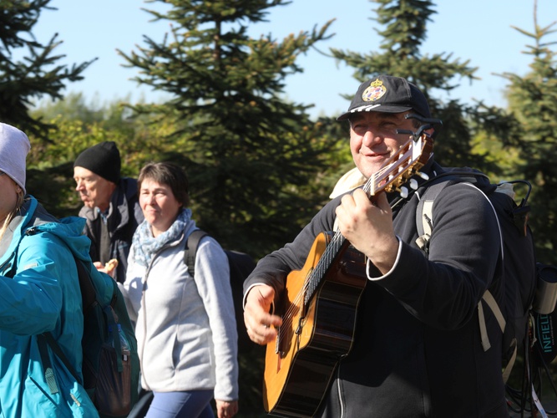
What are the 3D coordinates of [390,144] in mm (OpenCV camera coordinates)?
(425, -246, 2979)

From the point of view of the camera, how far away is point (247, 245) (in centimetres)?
980

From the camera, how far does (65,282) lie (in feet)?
9.78

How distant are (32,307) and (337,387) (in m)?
1.12

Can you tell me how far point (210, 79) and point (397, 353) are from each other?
7.90 meters

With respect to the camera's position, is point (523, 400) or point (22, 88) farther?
point (22, 88)

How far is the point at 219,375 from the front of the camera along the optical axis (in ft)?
15.8

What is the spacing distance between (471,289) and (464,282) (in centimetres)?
5

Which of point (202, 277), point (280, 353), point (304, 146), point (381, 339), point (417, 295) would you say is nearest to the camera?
point (417, 295)

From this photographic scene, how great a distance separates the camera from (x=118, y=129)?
1366 centimetres

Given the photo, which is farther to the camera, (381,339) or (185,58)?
(185,58)

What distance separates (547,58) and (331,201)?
10760 mm

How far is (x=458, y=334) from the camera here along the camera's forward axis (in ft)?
8.78

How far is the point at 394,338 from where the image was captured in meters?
2.72

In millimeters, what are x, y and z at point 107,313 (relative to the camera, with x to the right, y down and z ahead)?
(-731, 444, 3344)

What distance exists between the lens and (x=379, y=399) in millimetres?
2728

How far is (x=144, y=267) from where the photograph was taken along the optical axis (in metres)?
5.11

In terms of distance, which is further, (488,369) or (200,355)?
(200,355)

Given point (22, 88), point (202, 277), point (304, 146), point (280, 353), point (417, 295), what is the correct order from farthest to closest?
point (304, 146), point (22, 88), point (202, 277), point (280, 353), point (417, 295)

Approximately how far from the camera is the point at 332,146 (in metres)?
11.1

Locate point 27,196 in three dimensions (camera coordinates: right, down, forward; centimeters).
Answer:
(-109, -5, 339)

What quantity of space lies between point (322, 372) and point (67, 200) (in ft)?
24.1

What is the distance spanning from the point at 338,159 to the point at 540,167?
129 inches
